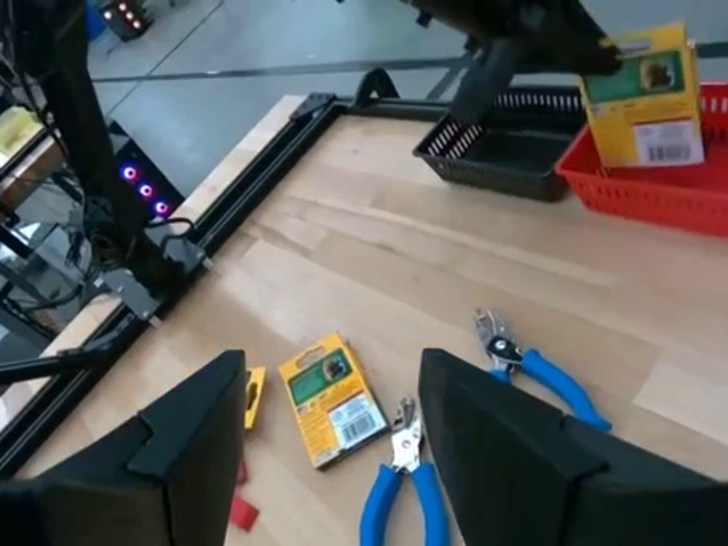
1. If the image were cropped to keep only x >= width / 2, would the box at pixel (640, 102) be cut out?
no
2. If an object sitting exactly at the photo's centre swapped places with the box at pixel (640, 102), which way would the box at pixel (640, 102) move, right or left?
left
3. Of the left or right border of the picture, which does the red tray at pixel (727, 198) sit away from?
left
